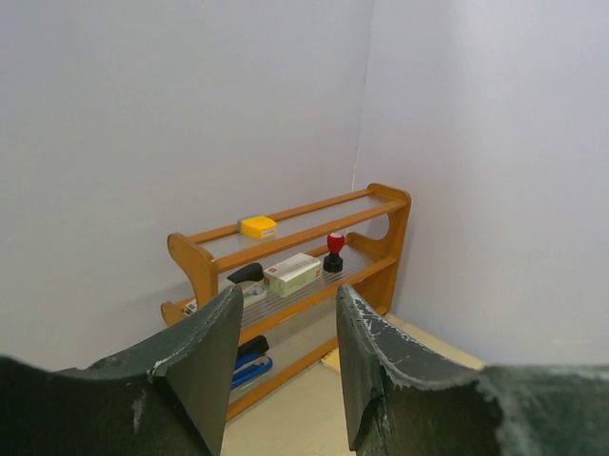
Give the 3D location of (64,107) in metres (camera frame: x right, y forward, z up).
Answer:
(-0.307, 0.458, 0.155)

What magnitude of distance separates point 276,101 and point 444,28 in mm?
363

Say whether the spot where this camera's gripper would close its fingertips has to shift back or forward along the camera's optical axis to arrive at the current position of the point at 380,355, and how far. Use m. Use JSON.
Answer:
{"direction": "back", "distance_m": 0.070}

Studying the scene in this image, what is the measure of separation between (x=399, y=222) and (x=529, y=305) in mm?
299

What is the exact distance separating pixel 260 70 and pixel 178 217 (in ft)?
0.96

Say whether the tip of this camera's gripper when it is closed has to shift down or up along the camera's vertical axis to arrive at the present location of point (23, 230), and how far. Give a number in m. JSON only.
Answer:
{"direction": "up", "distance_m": 0.026}

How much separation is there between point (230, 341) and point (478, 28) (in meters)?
0.77

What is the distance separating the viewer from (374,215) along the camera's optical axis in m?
0.69

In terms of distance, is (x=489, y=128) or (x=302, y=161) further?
(x=302, y=161)

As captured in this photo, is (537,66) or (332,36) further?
(332,36)

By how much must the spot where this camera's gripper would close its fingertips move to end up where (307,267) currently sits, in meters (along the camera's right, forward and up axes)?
(0.006, 0.550, -0.043)

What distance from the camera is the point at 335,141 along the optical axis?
857mm

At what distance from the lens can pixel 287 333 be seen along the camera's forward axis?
799 millimetres

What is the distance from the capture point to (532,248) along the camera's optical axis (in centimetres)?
69.2

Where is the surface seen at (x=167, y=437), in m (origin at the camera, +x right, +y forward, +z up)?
(-0.025, 0.066, -0.037)

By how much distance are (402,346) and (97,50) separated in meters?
0.54

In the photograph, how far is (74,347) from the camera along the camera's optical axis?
22.17 inches

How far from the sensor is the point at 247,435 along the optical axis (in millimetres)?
570

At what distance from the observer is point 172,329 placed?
0.10 metres

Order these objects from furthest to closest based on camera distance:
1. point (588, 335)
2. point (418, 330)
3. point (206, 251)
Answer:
1. point (418, 330)
2. point (588, 335)
3. point (206, 251)

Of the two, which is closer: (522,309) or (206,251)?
(206,251)

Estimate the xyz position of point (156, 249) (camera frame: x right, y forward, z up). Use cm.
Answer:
(-25.4, 61.4, -3.0)

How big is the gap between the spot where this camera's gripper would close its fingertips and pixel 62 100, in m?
0.47

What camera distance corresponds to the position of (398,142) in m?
0.84

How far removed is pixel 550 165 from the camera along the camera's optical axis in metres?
0.64

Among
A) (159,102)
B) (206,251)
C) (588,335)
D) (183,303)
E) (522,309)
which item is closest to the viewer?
(206,251)

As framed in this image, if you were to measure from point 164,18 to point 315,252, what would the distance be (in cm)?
48.5
